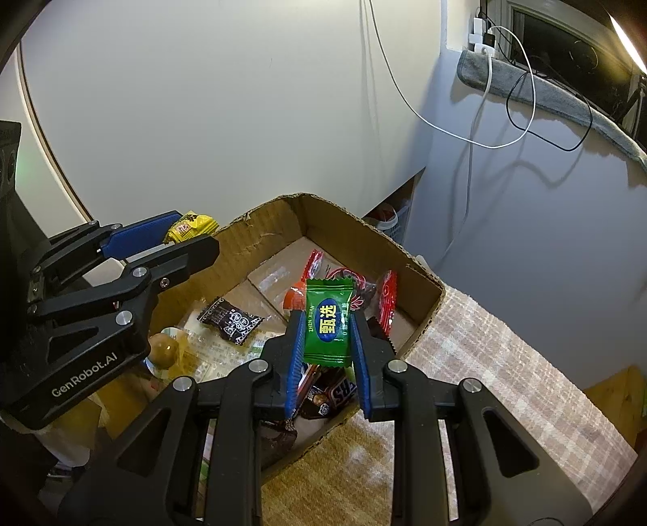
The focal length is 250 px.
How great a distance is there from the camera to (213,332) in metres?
0.171

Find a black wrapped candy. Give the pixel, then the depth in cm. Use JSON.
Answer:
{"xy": [230, 319], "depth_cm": 16.6}

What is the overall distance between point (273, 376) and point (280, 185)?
249 mm

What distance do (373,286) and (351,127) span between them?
240mm

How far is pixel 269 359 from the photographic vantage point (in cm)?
8.2

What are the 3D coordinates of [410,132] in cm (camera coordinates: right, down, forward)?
(17.0, -24.4, 43.7)

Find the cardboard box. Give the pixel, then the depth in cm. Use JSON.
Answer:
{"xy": [420, 275], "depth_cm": 16.6}

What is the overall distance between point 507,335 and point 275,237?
25.0 centimetres

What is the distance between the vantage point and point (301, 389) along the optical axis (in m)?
0.127

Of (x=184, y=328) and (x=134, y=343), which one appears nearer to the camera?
(x=134, y=343)

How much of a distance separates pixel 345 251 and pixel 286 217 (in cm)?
6.8

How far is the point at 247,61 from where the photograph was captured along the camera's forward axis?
16.6cm

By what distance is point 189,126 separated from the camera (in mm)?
169

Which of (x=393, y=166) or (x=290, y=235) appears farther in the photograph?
(x=393, y=166)

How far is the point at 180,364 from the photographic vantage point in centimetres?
13.8

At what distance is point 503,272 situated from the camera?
1.858ft

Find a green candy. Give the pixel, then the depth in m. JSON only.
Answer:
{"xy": [327, 321], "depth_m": 0.119}

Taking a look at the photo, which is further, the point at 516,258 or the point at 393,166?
the point at 516,258

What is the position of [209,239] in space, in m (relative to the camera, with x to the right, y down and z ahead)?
(-0.060, -0.008, 0.120)

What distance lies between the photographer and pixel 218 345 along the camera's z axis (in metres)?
0.165
